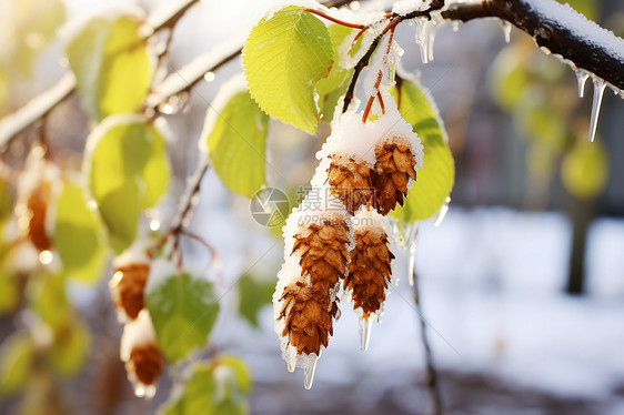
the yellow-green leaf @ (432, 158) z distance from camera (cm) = 28.1
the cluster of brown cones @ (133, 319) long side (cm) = 5.5
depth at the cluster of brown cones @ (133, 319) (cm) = 32.2
